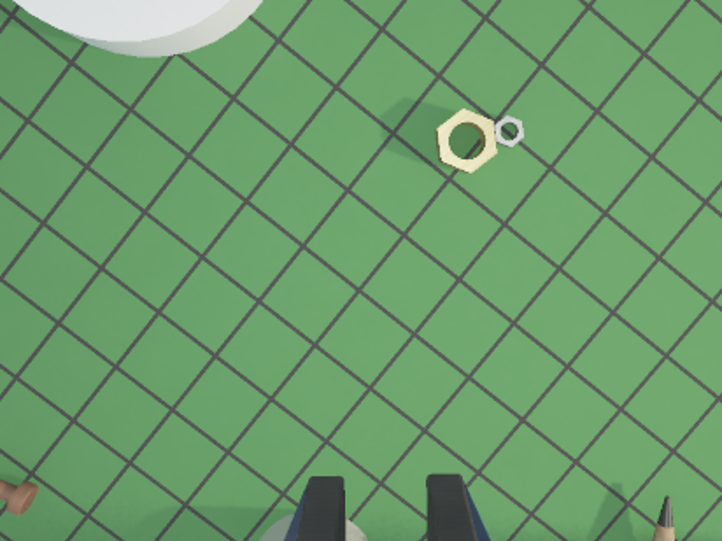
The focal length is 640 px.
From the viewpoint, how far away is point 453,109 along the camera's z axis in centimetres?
22.4

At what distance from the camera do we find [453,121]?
215 mm

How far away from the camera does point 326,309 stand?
235 mm

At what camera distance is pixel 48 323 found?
9.35 inches

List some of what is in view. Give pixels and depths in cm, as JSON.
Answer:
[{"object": "nut", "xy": [484, 133], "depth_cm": 21.6}]

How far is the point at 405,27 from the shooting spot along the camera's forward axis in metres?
0.221

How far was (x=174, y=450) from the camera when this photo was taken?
9.57 inches

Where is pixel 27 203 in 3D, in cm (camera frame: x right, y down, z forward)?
(-12.0, -2.4, 23.2)

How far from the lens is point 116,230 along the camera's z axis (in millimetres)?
233

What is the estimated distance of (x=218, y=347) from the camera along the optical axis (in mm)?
238
